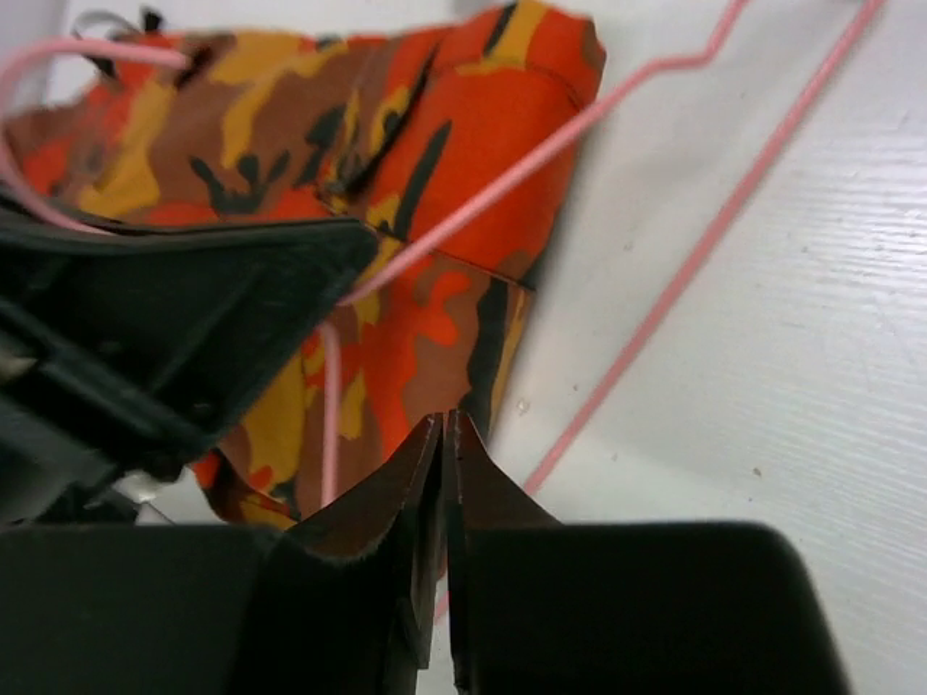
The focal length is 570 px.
How far forward, along the gripper's axis, is the fabric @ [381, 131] from the tips of the jaws in inches? Return JSON.
Answer:
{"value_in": 6.7}
Is the gripper lined up with the fabric to within 0.85 in? Return JSON.
Answer:
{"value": false}
